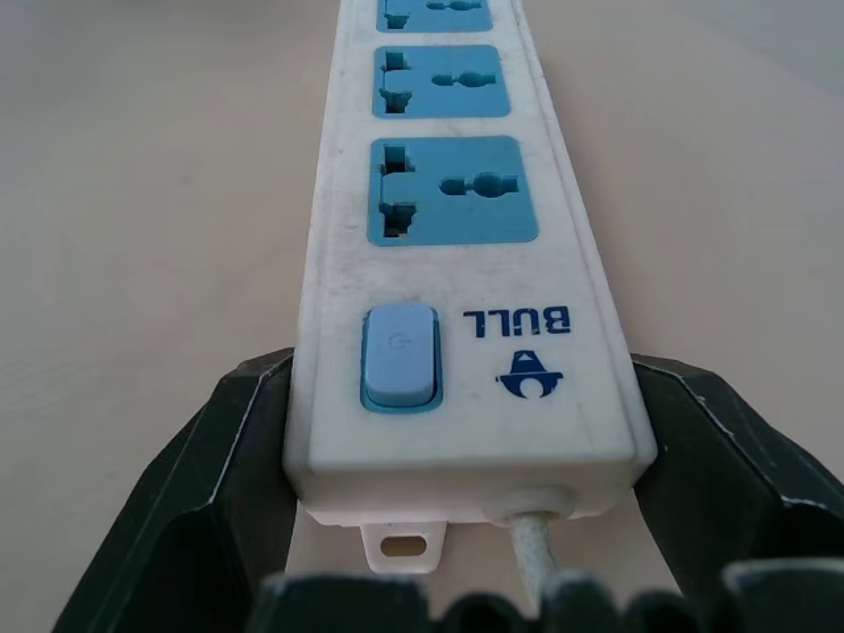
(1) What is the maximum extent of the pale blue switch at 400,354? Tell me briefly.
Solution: About 1.8 centimetres.
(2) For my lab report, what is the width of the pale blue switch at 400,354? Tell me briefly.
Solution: The pale blue switch at 400,354: about 1.2 centimetres.
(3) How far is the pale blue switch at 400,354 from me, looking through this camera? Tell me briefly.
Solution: Depth: 8.0 centimetres.
